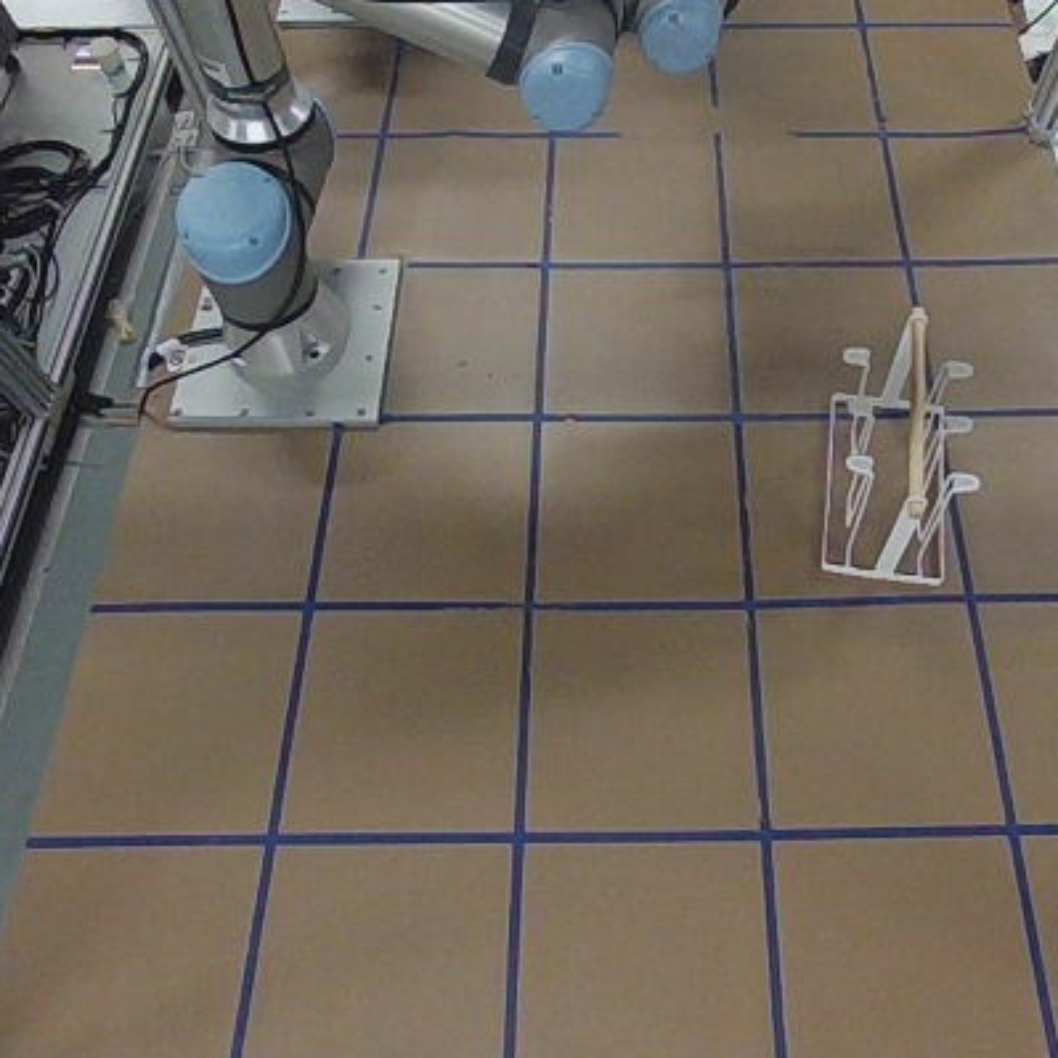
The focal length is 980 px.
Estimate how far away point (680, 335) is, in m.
1.239
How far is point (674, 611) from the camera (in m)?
1.059
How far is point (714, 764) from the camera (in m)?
0.978
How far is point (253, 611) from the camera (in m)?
1.058
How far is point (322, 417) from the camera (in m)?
1.178
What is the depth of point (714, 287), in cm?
127.7
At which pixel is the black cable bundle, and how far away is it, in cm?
(1, 232), 215.1 cm
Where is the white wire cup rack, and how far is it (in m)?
(884, 449), 1.151 m
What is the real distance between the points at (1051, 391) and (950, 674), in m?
0.396
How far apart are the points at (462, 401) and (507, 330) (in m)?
0.120
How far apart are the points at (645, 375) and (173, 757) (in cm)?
66.7
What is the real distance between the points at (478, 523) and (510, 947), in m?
0.437
